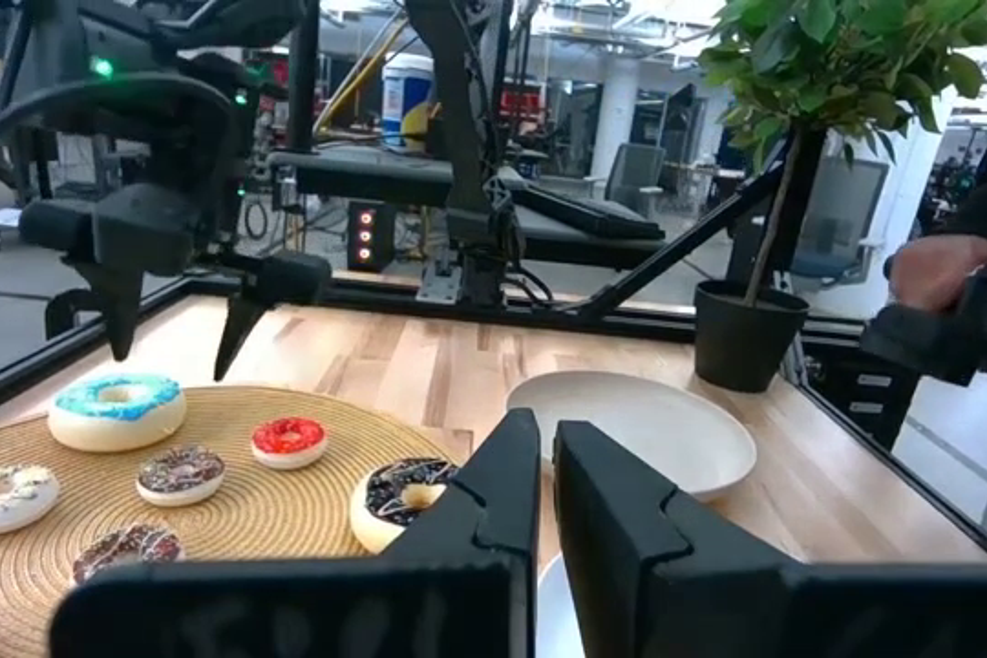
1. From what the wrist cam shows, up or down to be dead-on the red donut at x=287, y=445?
Down
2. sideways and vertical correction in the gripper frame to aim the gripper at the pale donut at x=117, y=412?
28.6 cm left / 14.2 cm down
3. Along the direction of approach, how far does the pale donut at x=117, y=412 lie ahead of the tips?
28.1 cm
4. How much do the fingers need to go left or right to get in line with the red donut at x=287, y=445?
16.5 cm left
